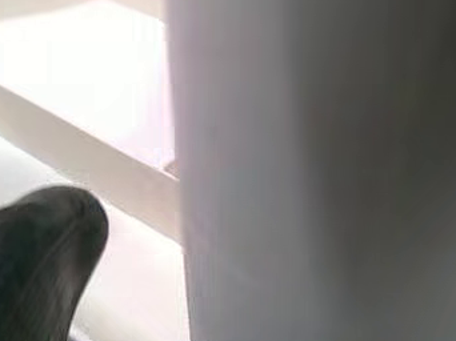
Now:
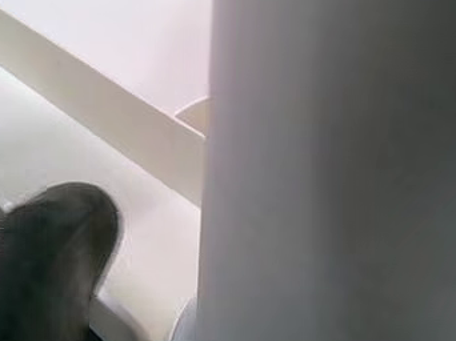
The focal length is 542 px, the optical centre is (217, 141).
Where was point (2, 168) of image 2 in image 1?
out of view
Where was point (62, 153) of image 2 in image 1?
hidden
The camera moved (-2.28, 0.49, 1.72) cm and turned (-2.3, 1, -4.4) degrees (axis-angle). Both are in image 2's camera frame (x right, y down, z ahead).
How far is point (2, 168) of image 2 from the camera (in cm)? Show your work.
Match in image 1: out of view, so can't triangulate
Estimated depth ≈ 14.7 cm
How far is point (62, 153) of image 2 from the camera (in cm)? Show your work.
Match in image 1: hidden, so can't triangulate
Estimated depth ≈ 15.3 cm
